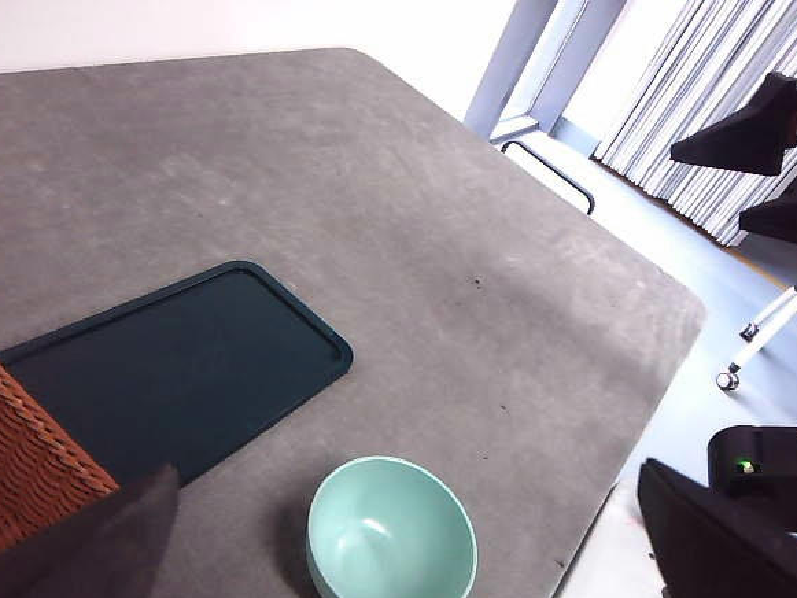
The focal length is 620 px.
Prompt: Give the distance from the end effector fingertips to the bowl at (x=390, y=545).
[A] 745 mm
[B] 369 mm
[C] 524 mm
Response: B

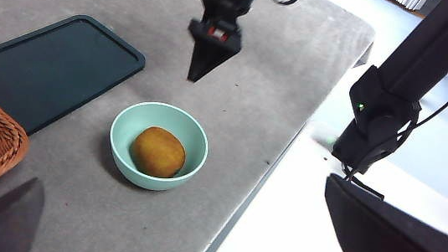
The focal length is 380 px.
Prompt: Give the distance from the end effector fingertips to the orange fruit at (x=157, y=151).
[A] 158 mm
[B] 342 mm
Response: B

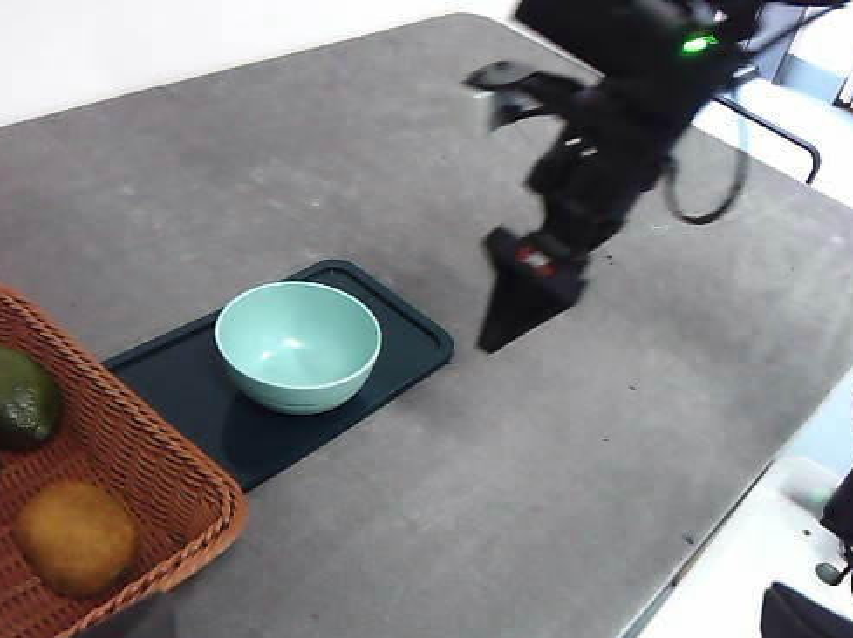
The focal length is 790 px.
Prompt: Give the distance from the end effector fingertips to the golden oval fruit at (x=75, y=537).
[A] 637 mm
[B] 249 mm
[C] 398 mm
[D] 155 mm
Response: C

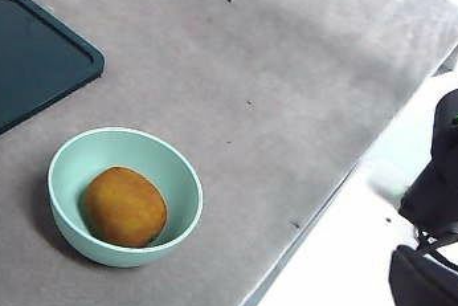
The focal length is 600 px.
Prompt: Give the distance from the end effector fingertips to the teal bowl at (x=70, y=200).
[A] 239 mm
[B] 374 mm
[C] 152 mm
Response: B

